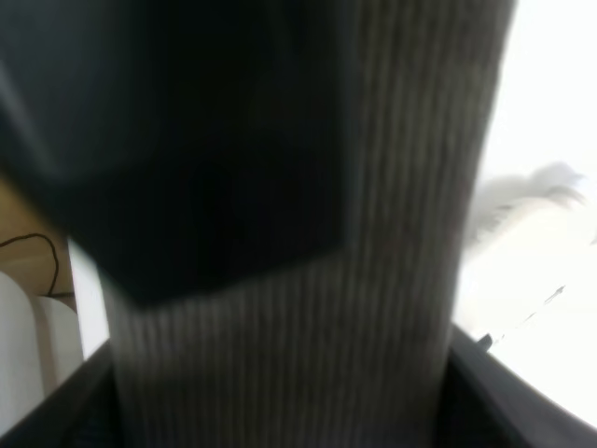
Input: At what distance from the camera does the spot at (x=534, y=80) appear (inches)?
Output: 13.2 inches
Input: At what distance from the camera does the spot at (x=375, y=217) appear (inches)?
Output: 3.3 inches
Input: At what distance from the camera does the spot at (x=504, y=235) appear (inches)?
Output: 11.6 inches
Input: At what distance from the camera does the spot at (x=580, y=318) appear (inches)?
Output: 12.6 inches
